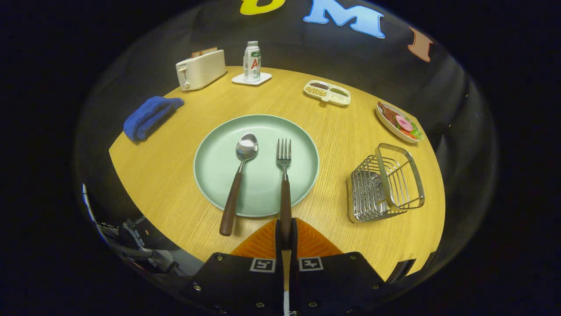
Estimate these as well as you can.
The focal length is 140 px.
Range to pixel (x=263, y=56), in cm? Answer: 49.6 cm
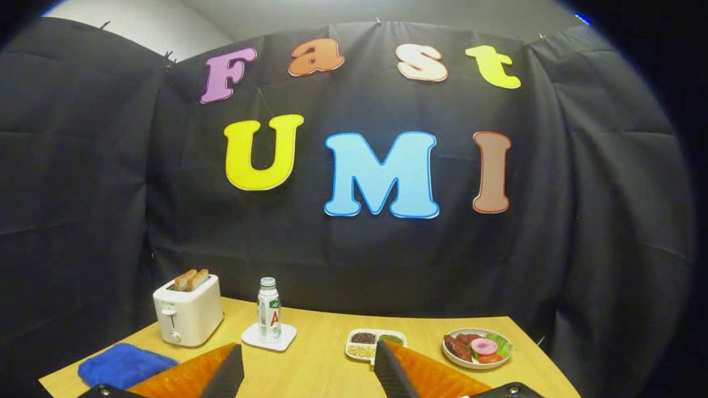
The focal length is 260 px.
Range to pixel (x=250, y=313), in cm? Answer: 74.9 cm
